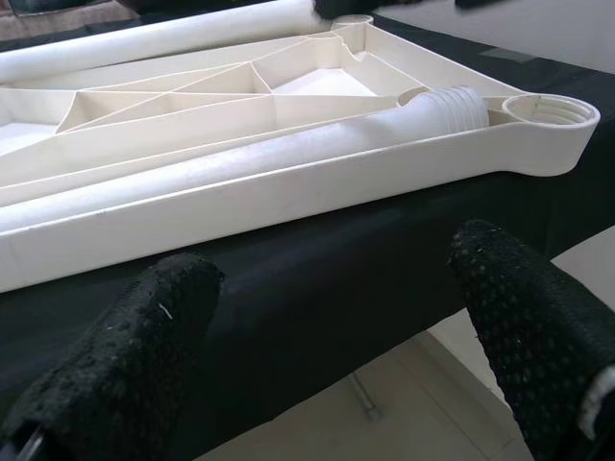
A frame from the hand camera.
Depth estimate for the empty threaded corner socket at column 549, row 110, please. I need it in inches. 9.6 in.
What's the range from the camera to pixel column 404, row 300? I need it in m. Close to 0.243 m.
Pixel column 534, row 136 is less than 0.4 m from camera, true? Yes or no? Yes.
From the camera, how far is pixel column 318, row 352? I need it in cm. Pixel column 318, row 352 sits about 22.6 cm away.
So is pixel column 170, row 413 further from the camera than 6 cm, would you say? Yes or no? Yes.
